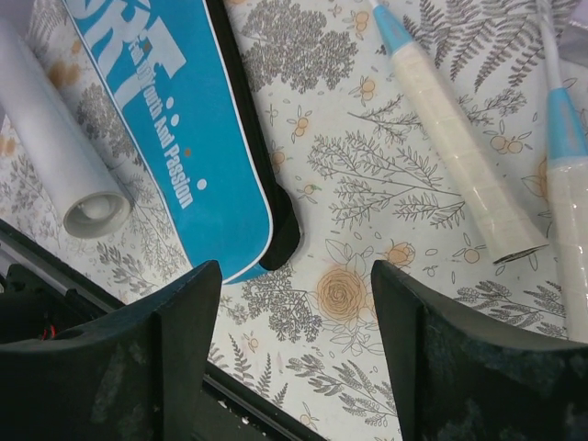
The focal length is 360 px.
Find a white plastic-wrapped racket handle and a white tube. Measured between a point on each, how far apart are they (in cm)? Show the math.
White plastic-wrapped racket handle: at (511, 236), depth ≈ 20.2 cm
White tube: at (93, 207), depth ≈ 37.5 cm
Difference in the image plane ≈ 33.6 cm
Depth difference = 37.5 - 20.2 = 17.3 cm
Straight-line distance = √(difference in the image plane² + depth difference²) = √(33.6² + 17.3²) = 37.8 cm
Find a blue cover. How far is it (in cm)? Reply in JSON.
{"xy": [153, 50], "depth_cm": 38.5}
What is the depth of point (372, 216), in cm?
27.1
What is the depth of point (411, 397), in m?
0.098
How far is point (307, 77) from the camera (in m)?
0.309
